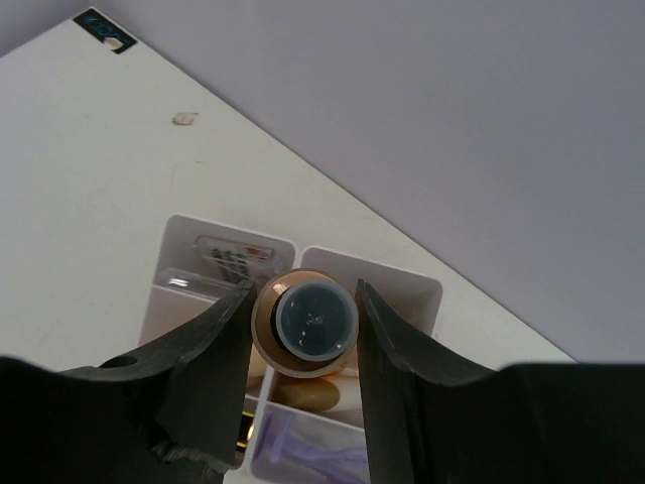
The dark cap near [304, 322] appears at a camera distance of 108 mm.
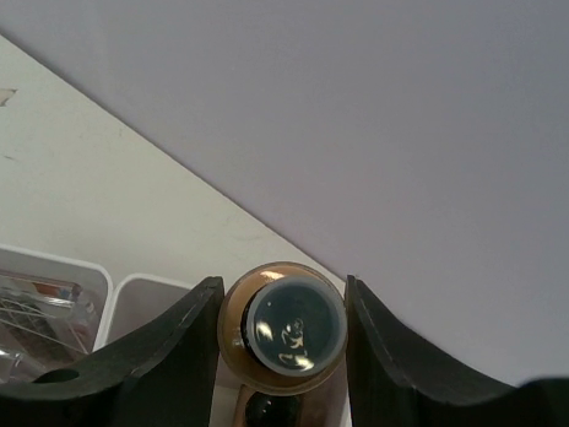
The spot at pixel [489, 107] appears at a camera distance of 181 mm.
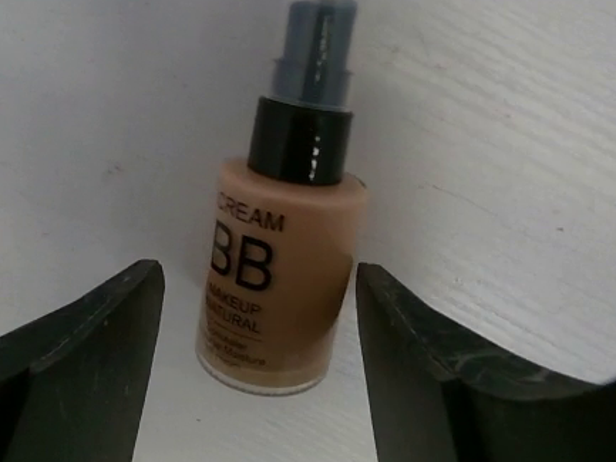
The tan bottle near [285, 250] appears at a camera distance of 119 mm.
